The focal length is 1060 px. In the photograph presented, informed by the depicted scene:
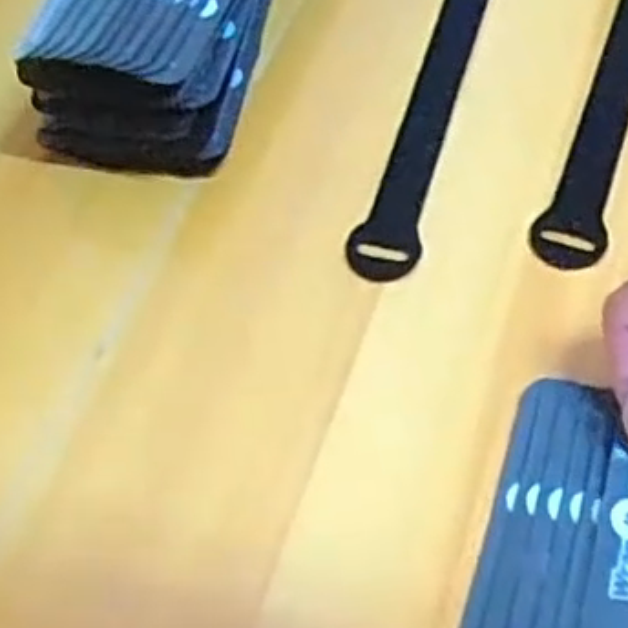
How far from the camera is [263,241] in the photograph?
0.398 metres

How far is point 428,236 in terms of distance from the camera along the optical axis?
387 mm

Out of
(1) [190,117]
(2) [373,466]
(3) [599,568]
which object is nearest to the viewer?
(3) [599,568]

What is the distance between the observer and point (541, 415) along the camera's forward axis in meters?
0.342

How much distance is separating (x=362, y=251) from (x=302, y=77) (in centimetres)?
10.2

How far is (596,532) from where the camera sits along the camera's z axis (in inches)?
12.46

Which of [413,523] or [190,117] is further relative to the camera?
[190,117]

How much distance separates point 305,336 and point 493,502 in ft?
0.283

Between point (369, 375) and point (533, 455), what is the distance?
0.062m

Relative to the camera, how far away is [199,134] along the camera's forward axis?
397 mm

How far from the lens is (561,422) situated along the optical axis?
338mm

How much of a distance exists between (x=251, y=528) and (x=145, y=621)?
4.1 cm

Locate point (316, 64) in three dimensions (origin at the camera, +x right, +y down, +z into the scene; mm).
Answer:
(1, -107, 451)

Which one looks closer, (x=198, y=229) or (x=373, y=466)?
(x=373, y=466)

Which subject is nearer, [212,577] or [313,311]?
[212,577]

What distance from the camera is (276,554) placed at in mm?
333

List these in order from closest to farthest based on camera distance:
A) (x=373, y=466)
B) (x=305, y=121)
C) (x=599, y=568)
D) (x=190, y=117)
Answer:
(x=599, y=568), (x=373, y=466), (x=190, y=117), (x=305, y=121)

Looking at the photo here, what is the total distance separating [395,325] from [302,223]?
0.193 ft

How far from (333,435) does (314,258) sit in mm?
72

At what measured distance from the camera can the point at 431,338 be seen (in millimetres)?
369

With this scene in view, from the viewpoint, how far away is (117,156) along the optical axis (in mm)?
412

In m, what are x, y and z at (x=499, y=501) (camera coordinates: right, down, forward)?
(0.057, 0.058, 0.331)

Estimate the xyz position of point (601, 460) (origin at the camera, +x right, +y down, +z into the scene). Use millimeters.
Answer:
(88, 45, 325)
